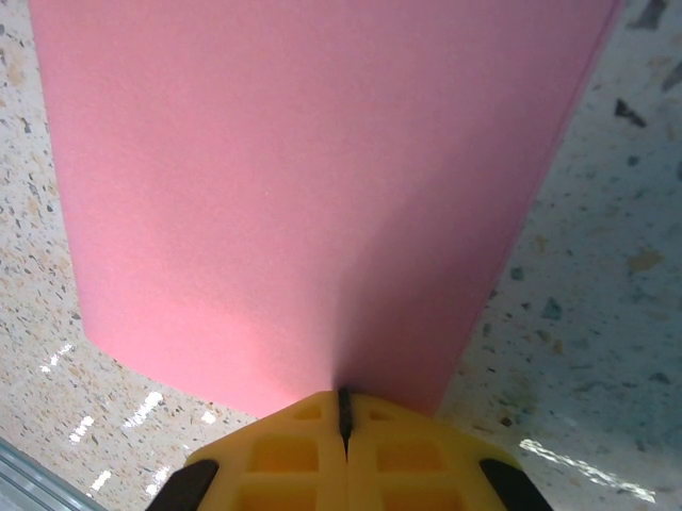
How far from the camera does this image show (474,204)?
6.1 centimetres

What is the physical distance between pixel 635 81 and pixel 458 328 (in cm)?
4.3

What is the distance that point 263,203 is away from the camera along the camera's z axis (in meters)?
0.077

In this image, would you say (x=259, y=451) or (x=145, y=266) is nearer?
(x=259, y=451)

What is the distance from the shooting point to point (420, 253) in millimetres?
68

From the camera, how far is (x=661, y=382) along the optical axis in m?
0.061

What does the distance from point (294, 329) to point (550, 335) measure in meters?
0.049

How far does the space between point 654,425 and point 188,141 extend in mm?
93

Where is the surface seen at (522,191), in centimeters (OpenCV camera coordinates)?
(2.5, -0.9, 5.7)

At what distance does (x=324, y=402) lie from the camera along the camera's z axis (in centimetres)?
8.3

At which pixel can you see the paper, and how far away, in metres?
(299,181), 0.072 metres

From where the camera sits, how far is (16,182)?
0.359 feet

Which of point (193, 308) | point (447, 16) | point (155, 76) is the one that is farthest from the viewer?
point (193, 308)

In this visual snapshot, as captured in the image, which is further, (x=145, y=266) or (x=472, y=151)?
(x=145, y=266)

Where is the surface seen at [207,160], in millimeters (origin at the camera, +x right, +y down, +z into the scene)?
(-25, -19, 78)

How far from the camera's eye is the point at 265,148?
0.072 meters

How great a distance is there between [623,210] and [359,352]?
0.051m

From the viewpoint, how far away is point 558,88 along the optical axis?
0.050 metres
